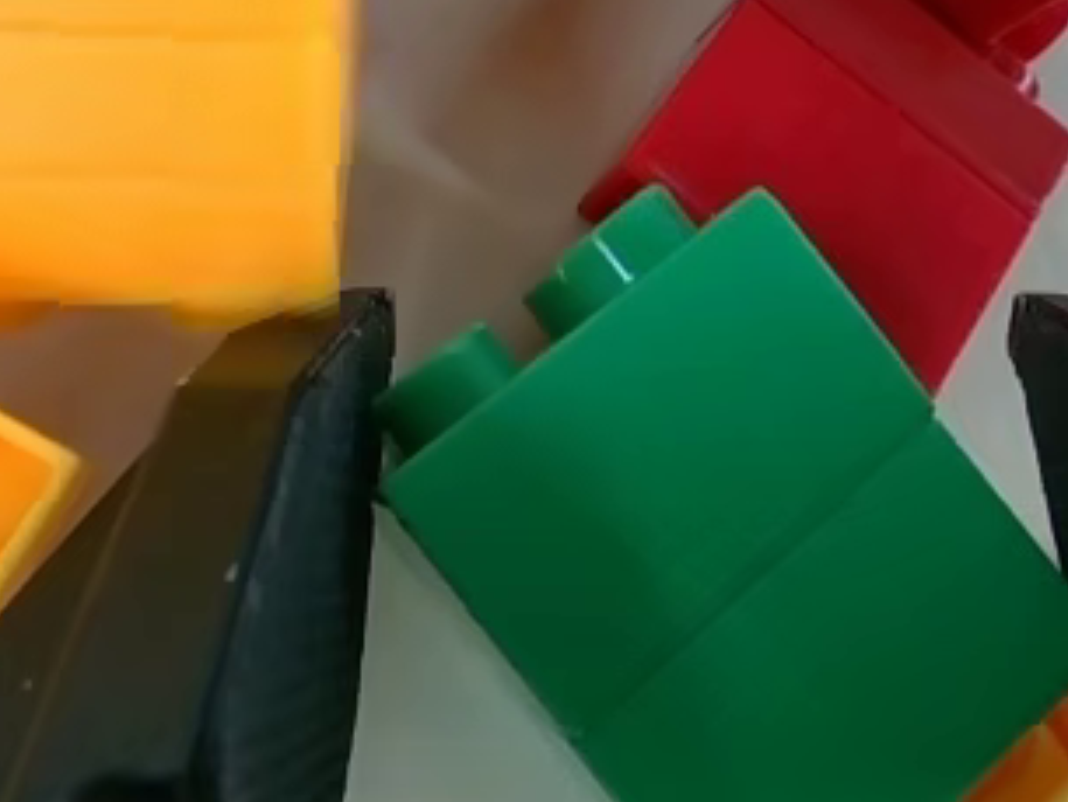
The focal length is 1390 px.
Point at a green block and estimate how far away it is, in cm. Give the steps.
Pixel: (709, 520)
Endpoints: (549, 710), (932, 420)
Apparent span = √((932 - 549)² + (710 - 420)²) = 480 px
True span ≈ 3.0 cm
Depth = focal length × true span / apparent span = 1390 × 3.0 / 480 = 8.7 cm
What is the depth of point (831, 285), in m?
0.090
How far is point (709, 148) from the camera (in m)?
0.107
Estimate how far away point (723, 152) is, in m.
0.107
